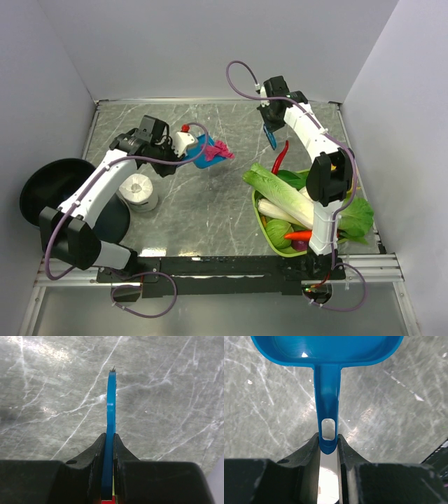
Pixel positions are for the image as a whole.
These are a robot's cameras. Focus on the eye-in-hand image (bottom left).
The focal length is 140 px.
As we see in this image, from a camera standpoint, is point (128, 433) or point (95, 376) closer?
point (95, 376)

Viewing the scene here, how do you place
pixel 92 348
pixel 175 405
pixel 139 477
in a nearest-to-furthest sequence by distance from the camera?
1. pixel 139 477
2. pixel 92 348
3. pixel 175 405

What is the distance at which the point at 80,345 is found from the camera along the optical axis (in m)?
0.243

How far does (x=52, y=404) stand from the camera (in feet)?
0.891

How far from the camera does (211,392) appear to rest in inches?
12.23

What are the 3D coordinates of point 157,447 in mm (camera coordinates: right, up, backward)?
(107, -69, -342)

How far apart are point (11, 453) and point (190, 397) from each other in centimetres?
41.5

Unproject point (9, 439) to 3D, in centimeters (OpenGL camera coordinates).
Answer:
(-21.9, -4.2, -28.3)

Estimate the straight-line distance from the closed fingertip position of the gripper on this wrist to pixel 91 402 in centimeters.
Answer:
14.8

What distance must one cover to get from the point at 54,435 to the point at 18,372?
0.136m

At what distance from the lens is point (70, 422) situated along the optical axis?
289 mm

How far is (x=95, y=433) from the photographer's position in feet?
1.001

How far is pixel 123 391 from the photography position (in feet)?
0.927

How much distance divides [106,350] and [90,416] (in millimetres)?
132

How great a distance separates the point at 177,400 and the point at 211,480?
30.8 cm

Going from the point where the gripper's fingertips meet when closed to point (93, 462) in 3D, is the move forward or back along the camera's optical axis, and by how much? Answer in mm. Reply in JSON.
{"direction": "back", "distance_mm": 74}

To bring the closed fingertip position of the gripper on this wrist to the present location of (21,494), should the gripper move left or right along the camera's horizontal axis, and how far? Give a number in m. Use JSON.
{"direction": "left", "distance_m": 0.016}

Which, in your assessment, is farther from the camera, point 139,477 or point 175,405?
point 175,405

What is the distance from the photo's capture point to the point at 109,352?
0.253 m

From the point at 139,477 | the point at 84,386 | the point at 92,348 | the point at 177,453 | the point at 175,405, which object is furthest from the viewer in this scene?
the point at 177,453

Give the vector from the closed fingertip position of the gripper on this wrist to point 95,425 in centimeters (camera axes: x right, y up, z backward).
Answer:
(-3.5, 0.6, -15.0)

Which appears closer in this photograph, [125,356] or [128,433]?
[125,356]

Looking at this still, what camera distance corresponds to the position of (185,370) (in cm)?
28.5

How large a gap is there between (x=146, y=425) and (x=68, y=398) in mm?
179

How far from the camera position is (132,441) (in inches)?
12.81

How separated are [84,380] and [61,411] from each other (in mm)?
77

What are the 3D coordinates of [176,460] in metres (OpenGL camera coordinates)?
(0.165, -0.109, -0.365)
